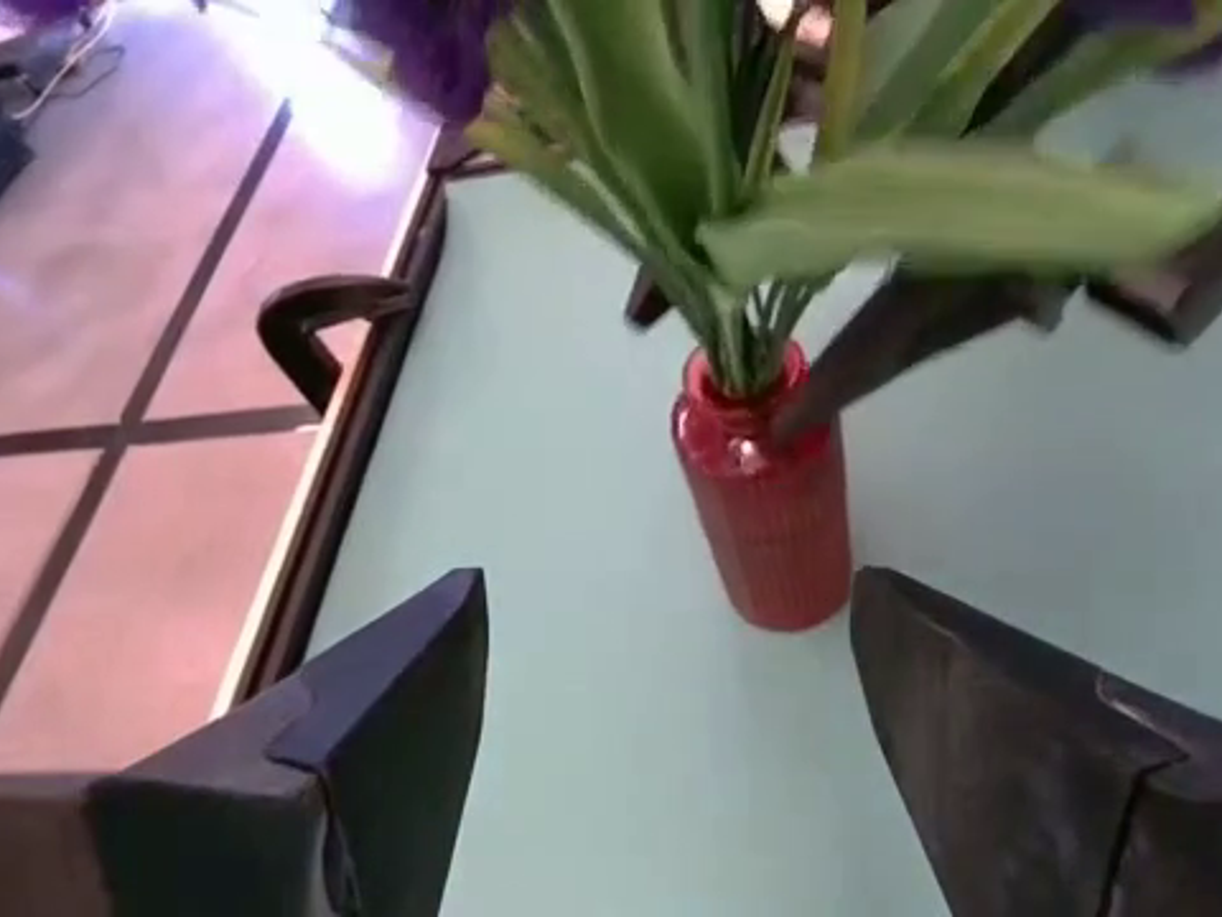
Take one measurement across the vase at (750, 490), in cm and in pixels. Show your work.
Actual size ≈ 4.8 cm
Edges: (695, 510), (842, 459)
Size in pixels = √((842 - 695)² + (510 - 459)²) = 156 px
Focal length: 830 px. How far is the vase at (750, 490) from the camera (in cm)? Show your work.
Depth = focal length · actual size / size in pixels = 830 · 4.8 / 156 = 25.5 cm
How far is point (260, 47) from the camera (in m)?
2.956
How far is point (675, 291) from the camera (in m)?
0.191
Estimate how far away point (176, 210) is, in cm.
246.8
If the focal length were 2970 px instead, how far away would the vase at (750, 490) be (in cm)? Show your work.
Depth = focal length · actual size / size in pixels = 2970 · 4.8 / 156 = 91.4 cm
